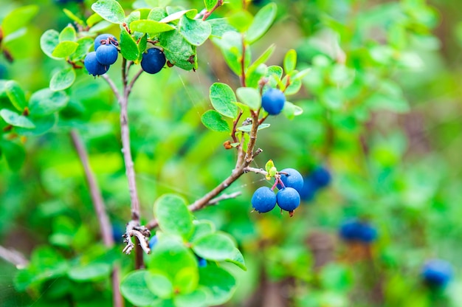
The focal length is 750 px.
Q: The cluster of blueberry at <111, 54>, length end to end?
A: 0.030 m
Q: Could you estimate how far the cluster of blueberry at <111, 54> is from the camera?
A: 0.281 m
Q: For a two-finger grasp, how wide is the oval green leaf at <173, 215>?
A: 0.012 m
